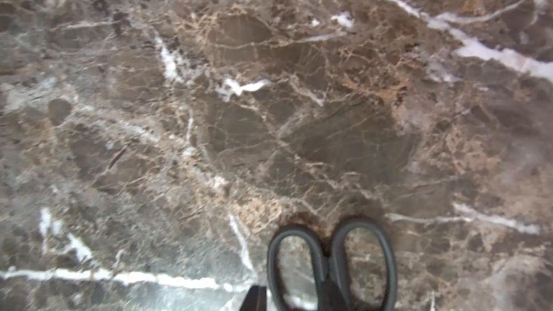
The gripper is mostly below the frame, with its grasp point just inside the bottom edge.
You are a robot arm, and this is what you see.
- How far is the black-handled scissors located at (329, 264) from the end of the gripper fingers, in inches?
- About 2.3 in.
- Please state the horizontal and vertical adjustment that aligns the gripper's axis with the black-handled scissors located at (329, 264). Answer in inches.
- Right 0.9 in and down 1.3 in.
